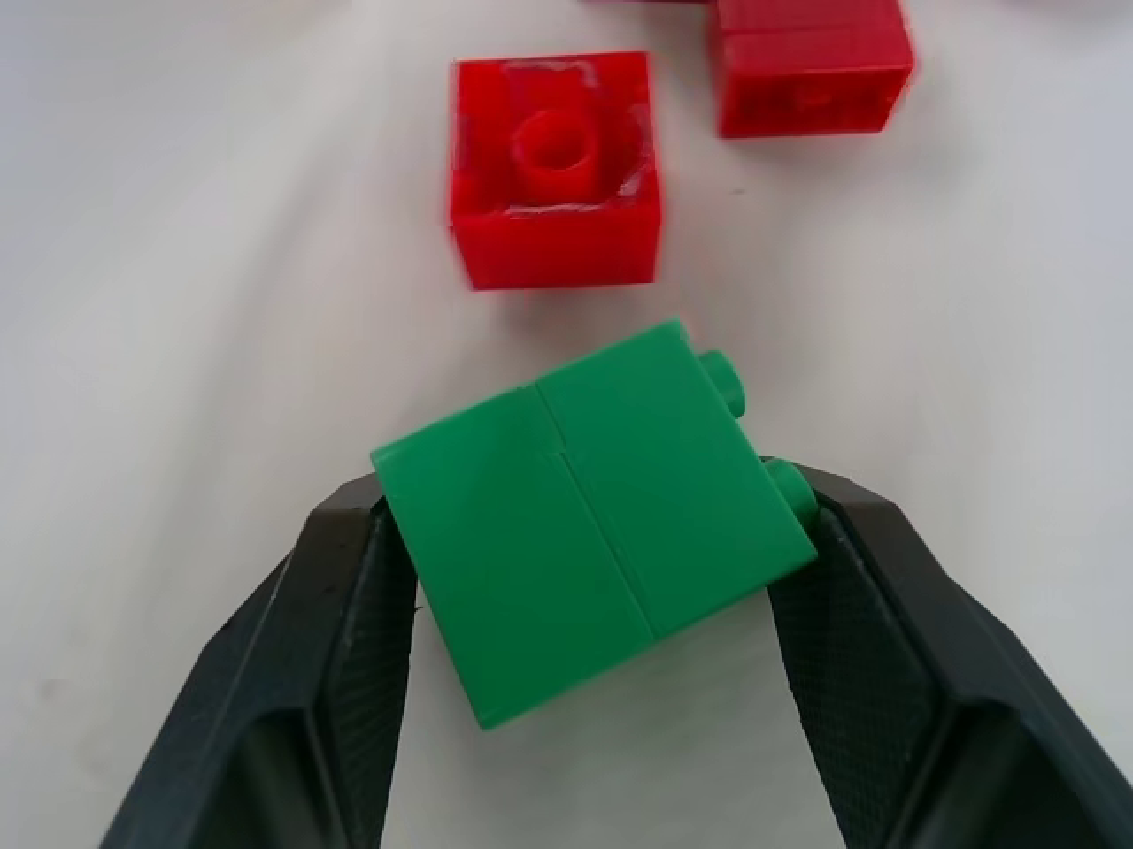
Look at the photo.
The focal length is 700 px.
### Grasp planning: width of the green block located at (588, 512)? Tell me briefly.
About 1.6 in across.

